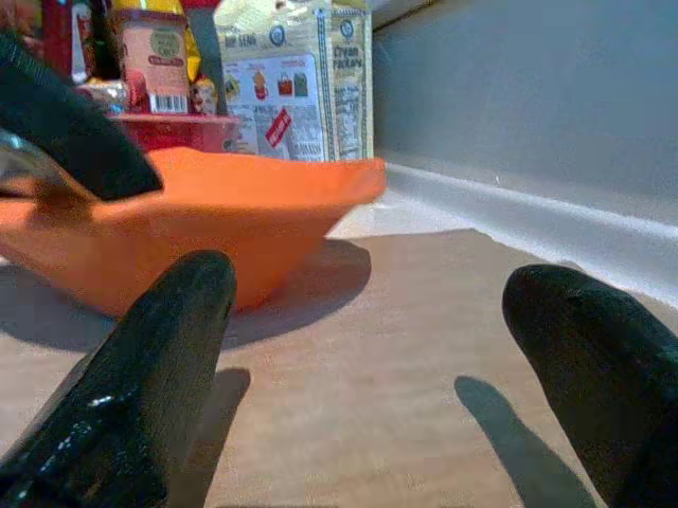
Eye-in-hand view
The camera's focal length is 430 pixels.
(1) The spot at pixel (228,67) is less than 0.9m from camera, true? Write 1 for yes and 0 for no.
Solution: 1
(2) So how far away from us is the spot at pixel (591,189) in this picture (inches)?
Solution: 10.4in.
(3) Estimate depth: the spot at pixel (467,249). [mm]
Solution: 286mm.
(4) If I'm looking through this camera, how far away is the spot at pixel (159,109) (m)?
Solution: 0.343m.
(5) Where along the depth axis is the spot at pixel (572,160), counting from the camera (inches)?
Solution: 10.9in.
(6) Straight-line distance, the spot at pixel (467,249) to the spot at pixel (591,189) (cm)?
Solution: 8.3cm.
